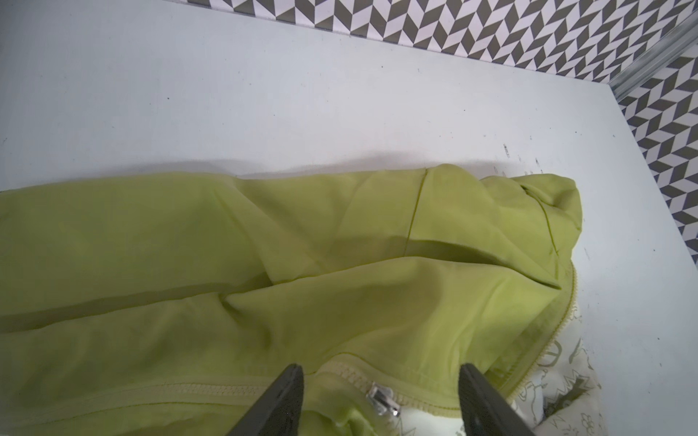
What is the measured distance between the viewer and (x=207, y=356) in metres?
0.165

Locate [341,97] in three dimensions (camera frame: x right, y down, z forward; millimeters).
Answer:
(-39, -163, 305)

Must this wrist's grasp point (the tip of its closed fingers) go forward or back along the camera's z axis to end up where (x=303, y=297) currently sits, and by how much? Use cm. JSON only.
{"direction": "forward", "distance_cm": 8.1}

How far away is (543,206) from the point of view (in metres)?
0.216

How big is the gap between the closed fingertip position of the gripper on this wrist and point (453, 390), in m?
0.075

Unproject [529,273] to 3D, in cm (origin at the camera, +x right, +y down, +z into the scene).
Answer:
(12.6, 2.7, 19.8)

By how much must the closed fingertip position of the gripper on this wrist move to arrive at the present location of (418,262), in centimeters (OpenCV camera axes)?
(3.3, -3.4, 8.1)

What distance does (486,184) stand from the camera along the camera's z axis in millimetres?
224

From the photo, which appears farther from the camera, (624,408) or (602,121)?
(602,121)

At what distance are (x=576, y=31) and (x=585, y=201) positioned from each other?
0.250 meters

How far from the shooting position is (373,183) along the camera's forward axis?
21.2 centimetres

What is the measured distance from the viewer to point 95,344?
14.7cm

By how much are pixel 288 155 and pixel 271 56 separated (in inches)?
5.38

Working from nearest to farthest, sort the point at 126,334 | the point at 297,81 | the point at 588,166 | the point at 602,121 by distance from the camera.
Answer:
the point at 126,334
the point at 297,81
the point at 588,166
the point at 602,121

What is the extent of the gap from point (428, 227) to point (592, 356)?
25.7cm

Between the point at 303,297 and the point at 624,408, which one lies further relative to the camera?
the point at 624,408

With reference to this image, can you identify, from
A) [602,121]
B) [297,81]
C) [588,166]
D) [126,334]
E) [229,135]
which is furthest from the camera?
[602,121]

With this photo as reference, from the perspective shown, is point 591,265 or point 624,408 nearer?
point 624,408

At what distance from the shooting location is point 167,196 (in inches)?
6.75

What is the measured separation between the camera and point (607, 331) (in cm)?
29.4

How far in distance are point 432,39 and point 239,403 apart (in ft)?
1.525

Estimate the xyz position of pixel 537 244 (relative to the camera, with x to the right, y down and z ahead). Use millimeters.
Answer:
(139, 5, 208)

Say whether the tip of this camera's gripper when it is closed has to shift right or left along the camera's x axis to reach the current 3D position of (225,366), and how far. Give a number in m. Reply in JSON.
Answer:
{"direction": "left", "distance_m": 0.100}

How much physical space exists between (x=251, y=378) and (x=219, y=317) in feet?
0.148

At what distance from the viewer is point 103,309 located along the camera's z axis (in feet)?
0.533

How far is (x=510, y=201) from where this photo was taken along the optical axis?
0.694 feet

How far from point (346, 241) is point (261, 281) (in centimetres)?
7.4
